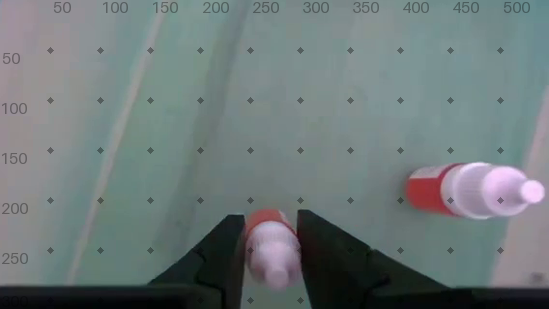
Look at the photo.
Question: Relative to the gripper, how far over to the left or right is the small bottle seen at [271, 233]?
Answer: 2 mm to the left

